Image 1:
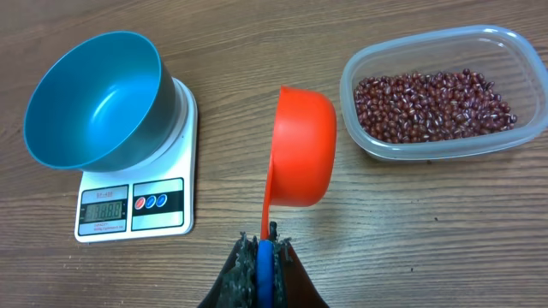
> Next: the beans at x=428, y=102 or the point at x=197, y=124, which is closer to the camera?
The beans at x=428, y=102, by the look of it.
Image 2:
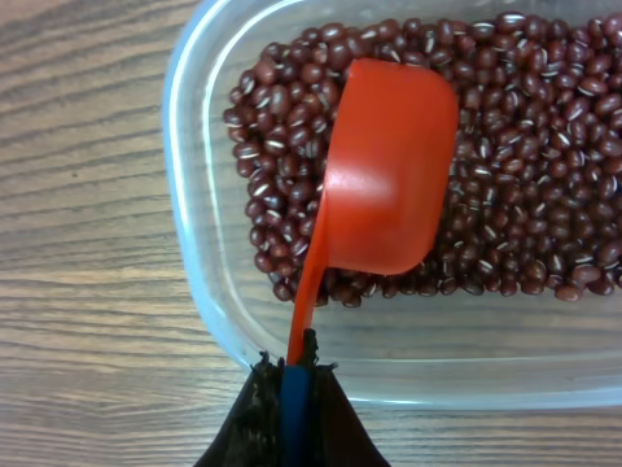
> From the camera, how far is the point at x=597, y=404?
Around 185 mm.
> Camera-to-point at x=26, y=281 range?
Depth: 205 mm.
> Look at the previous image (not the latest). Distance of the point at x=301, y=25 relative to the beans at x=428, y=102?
Straight line: 220 mm.
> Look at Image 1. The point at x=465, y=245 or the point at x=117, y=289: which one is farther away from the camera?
That's the point at x=117, y=289.
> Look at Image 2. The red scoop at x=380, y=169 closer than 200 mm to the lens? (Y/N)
Y.
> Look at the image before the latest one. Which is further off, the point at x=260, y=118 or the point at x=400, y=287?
The point at x=260, y=118.
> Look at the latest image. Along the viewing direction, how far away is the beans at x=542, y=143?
Depth: 142 mm.
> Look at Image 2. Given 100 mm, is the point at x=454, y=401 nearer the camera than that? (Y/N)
N.
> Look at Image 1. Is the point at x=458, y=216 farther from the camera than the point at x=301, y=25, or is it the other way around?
The point at x=301, y=25 is the farther one.
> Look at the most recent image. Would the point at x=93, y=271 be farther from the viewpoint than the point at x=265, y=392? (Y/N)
Y.
